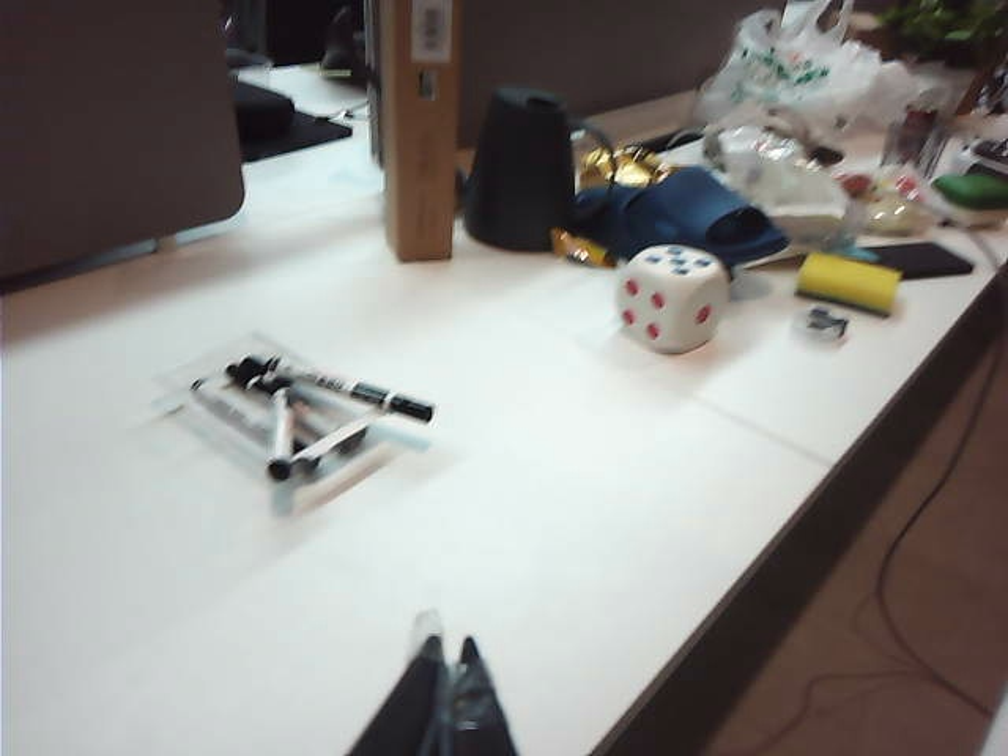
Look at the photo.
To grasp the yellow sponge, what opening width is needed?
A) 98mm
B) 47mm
B

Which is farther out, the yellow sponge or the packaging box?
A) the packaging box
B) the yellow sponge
B

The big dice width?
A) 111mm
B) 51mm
A

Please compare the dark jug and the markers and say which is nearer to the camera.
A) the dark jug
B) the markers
B

